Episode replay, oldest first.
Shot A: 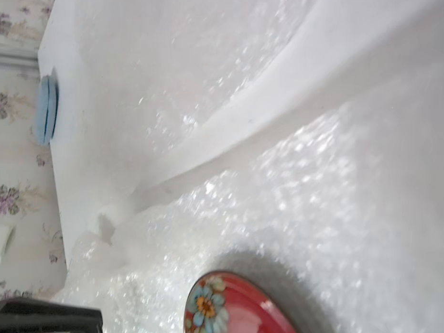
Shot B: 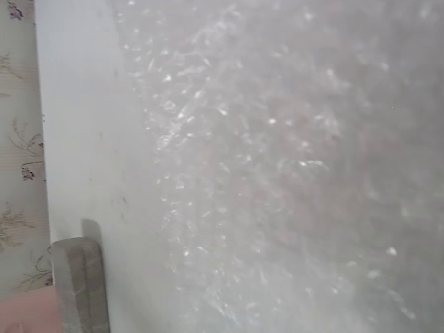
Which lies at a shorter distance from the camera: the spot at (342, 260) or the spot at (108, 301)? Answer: The spot at (342, 260).
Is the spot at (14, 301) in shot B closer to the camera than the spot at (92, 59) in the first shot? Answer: Yes.
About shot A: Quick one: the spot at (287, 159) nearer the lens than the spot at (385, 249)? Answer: No.
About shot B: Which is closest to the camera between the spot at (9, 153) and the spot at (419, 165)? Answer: The spot at (419, 165).
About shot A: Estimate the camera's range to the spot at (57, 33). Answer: Approx. 24.0 in.
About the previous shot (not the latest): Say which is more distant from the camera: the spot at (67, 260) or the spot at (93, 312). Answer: The spot at (67, 260).
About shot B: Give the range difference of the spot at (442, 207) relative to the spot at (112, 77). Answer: Approx. -6.3 in.
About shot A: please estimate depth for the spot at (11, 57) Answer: Approx. 29.3 in.
